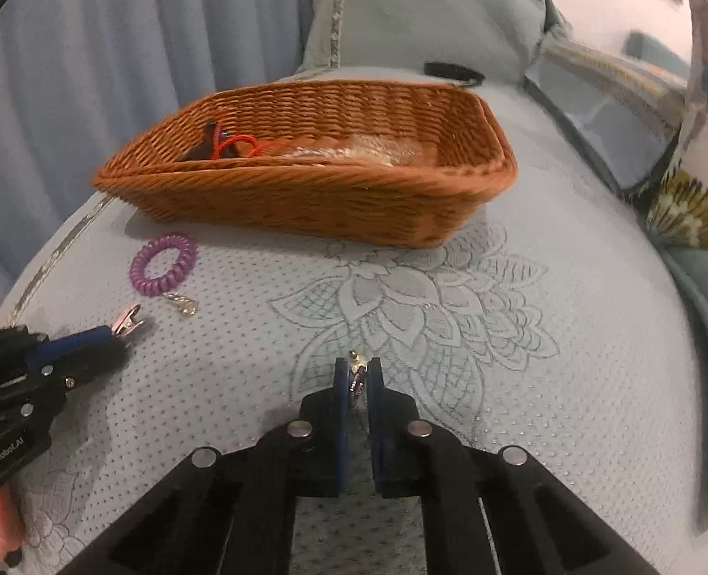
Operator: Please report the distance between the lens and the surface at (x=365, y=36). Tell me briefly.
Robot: Maybe 76.6 cm.
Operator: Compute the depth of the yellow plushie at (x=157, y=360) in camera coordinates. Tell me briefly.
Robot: There isn't a yellow plushie in this view.
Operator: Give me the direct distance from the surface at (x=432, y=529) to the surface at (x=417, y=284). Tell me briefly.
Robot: 12.6 cm
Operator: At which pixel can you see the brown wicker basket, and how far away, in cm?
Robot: (x=309, y=205), 15.5 cm
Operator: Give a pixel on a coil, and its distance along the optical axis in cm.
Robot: (x=162, y=266), 18.1 cm
